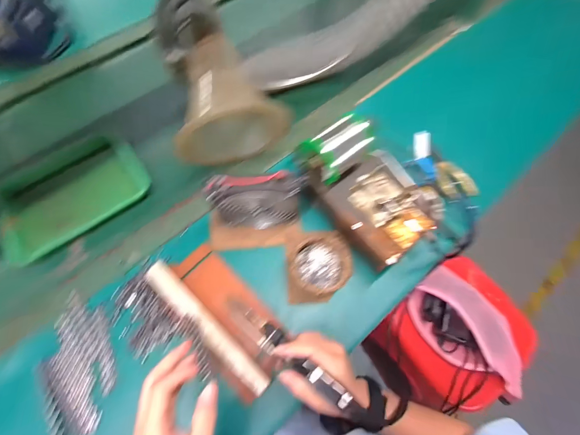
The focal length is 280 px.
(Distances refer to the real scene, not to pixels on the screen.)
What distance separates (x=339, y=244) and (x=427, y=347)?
414mm

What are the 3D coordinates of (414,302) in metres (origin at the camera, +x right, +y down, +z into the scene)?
(0.289, 0.197, 0.643)

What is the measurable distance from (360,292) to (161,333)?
29.1cm

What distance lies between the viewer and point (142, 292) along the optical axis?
0.40m

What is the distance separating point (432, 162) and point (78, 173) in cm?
62.0

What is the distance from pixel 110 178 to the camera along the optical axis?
48.7cm

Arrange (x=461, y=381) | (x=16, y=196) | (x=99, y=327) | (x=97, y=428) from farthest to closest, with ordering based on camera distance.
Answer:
(x=461, y=381) > (x=16, y=196) > (x=99, y=327) > (x=97, y=428)

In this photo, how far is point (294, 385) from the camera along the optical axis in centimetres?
30.2

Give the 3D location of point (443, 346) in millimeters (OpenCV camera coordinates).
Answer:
(350, 294, 633)

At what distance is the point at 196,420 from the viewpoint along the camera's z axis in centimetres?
24.6

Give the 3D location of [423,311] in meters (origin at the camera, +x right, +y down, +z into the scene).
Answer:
(0.306, 0.215, 0.635)

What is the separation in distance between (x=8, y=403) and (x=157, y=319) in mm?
194

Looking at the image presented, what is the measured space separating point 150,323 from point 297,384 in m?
0.23

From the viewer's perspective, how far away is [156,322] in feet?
1.28

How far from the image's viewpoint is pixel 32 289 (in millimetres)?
409

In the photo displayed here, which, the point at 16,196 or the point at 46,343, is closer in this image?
the point at 46,343

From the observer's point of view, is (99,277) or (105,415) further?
(99,277)

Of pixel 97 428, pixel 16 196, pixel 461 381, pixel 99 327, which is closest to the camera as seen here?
pixel 97 428

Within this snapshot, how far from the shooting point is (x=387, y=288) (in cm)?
41.3

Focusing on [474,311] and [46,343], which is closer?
[46,343]

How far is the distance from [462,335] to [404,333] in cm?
11.7

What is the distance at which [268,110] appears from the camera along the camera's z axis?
0.36 metres

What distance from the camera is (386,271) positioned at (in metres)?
0.42
